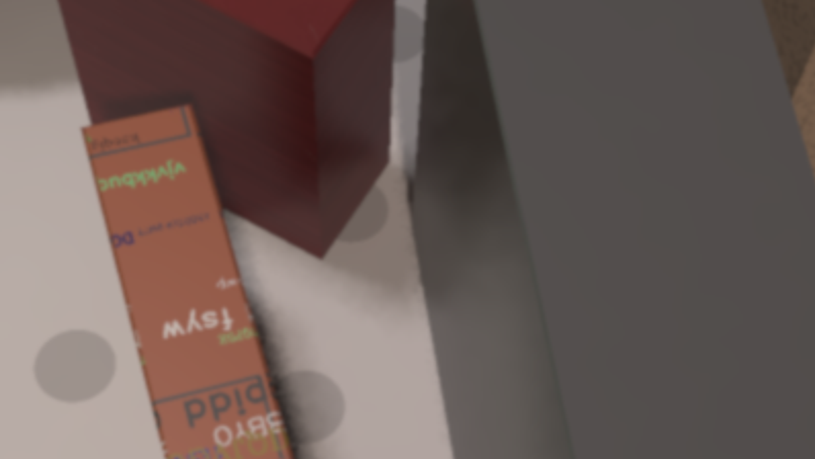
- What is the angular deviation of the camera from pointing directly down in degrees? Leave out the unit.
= 30
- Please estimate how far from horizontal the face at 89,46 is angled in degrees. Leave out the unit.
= 90
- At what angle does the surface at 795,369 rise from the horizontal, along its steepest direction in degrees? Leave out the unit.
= 0
